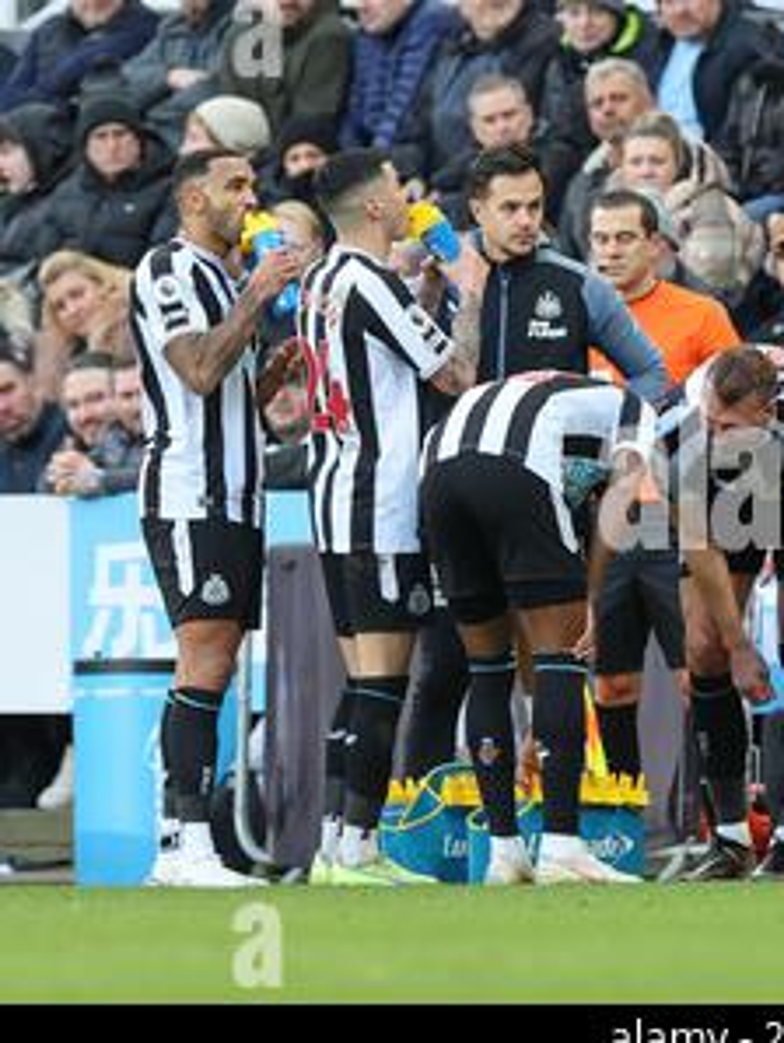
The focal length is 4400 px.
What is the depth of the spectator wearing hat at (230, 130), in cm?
1832.8
